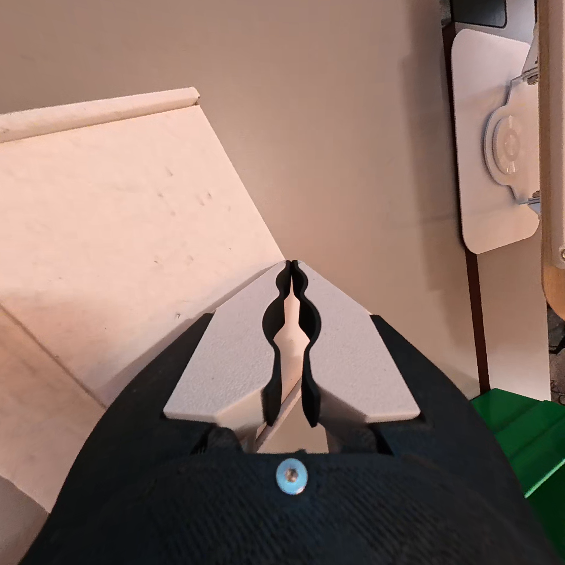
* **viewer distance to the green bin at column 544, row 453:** 22.3 cm
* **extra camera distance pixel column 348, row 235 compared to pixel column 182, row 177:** 11.4 cm
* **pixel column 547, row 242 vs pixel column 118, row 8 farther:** pixel column 547, row 242
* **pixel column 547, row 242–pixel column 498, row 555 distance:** 25.3 cm
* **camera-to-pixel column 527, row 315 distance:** 36.8 cm
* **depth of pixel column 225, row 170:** 13.2 cm
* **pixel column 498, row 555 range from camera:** 3.9 cm
